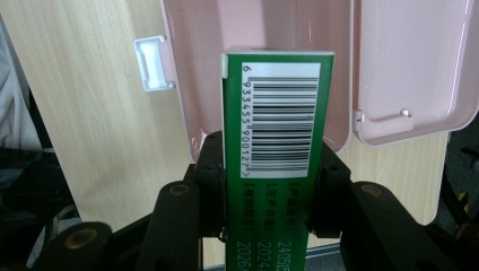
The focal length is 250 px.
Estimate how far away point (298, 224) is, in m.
0.084
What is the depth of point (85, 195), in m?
0.365
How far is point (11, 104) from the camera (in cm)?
35.3
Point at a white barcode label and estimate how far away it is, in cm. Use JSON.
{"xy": [280, 84], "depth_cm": 6.8}
